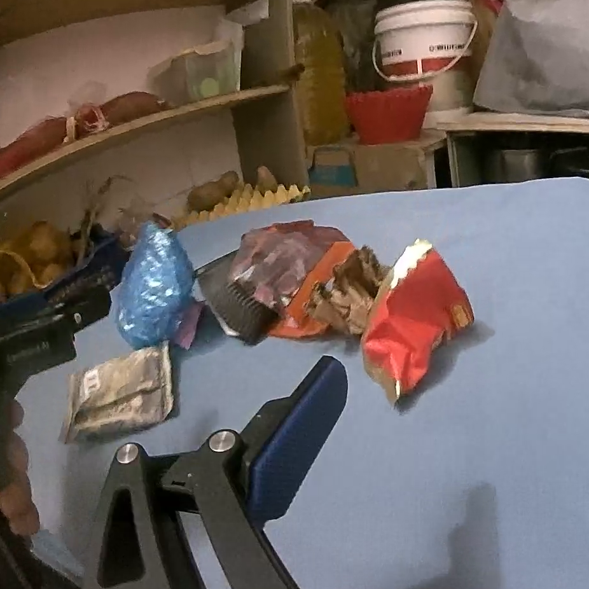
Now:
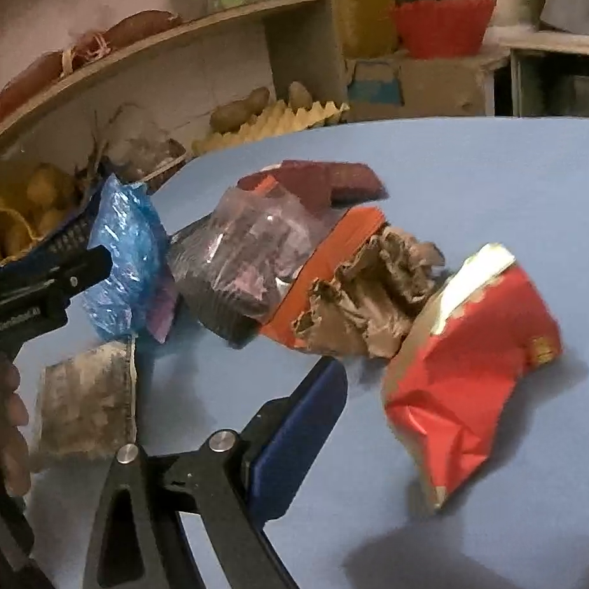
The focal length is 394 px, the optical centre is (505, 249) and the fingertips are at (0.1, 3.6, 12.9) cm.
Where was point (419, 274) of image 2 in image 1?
[381, 268]
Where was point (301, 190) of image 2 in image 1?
[301, 231]
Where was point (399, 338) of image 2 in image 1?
[371, 309]
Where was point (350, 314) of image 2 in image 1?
[338, 306]
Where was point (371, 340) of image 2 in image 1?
[352, 321]
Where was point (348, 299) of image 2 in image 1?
[337, 293]
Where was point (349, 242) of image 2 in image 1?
[336, 259]
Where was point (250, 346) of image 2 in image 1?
[262, 345]
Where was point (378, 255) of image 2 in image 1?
[357, 258]
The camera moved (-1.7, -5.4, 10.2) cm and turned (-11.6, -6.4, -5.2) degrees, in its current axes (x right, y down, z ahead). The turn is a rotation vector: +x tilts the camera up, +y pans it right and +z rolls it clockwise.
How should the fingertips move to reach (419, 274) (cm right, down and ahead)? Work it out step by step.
In image 1: (381, 268)
Lens distortion: small
With the camera's turn undone = (381, 268) rotated by (11.6, 6.4, 5.2) degrees = (429, 179)
Disparity in y = 179 - 274 = -95 px
Pixels from centre = 179 - 249 = -70 px
Depth = (focal length · move down - pixels from centre · move ahead) / disparity = (394 · (-5.4) - (-70) · 10.2) / (-95) = (-2127.6 - (-714)) / (-95) = -1413.6 / (-95) = 14.9 cm
Right of the camera = (x - centre x) · depth / focal length = (419 - 505) · 14.9 / 394 = -3.3 cm
Down from the camera = (y - centre y) · depth / focal length = (274 - 249) · 14.9 / 394 = 0.9 cm
Offset = (right, down, depth) - fingertips = (-3.3, 0.9, 14.9) - (0.1, 3.6, 12.9) = (-3.4, -2.7, 2.0) cm
Would closing now pinch that exact spot? no
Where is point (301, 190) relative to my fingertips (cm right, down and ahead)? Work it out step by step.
In image 1: (301, 231)
Lens distortion: too large to triangulate
Depth ≈ 24.8 cm
Right of the camera ≈ -14.3 cm
Down from the camera ≈ -4.2 cm
Offset = (right, down, depth) - fingertips = (-14.3, -4.2, 24.8) - (0.1, 3.6, 12.9) = (-14.4, -7.8, 11.9) cm
Would closing now pinch that exact spot? no
